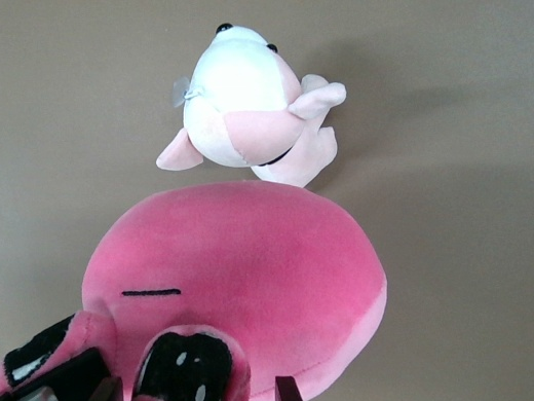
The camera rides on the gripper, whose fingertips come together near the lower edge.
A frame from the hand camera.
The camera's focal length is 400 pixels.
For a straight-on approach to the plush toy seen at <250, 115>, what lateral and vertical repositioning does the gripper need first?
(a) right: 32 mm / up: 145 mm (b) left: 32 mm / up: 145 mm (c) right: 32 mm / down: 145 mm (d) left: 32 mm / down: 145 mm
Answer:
a
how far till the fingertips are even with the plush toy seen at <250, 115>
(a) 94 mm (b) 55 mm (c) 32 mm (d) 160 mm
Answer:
d
